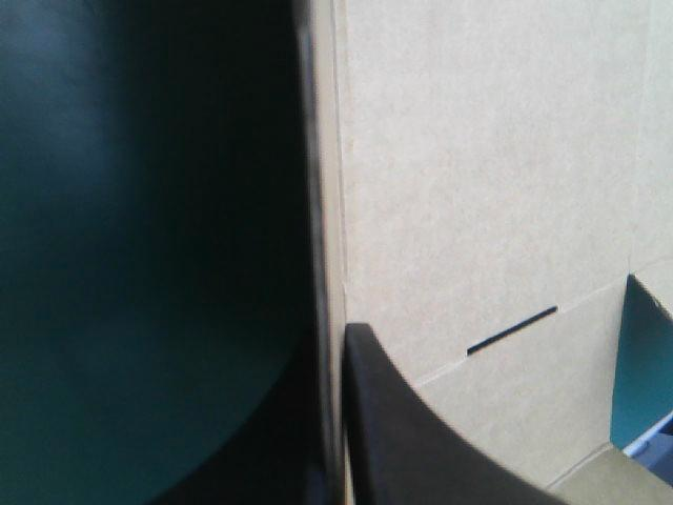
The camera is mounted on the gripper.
What distance is the surface at (401, 431) from the camera at in m? No need to be exact.
Answer: roughly 0.07 m
whether the surface at (414, 381) is farther from the viewer than the surface at (521, 466)
Answer yes or no.
Answer: no
What is the depth value of the surface at (297, 407) in m? No need to be exact.
Answer: roughly 0.08 m
Camera-to-surface at (406, 452) range in m? No need to be exact.
Answer: roughly 0.07 m
Can you tell how far the surface at (396, 406) is from the camera in m? No need to be exact.
Answer: roughly 0.08 m
What's the range from the camera to the surface at (324, 343) in m? No need to be exact.
Answer: roughly 0.10 m
